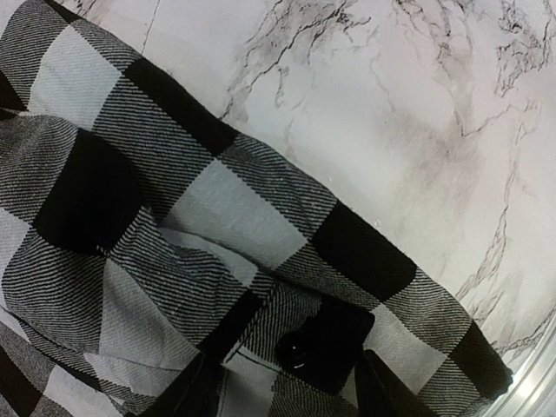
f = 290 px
The distance from the gripper fingertips to the cloth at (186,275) is what?
(A) 5mm
(B) 23mm
(C) 11mm
(D) 50mm
D
Along the gripper frame's vertical axis, how far is the black button at (294,347) from where the gripper points (mm)? No need to be exact.
up 19mm
Sideways adjustment for the black button at (294,347) (mm)? No need to be exact.
right 2mm
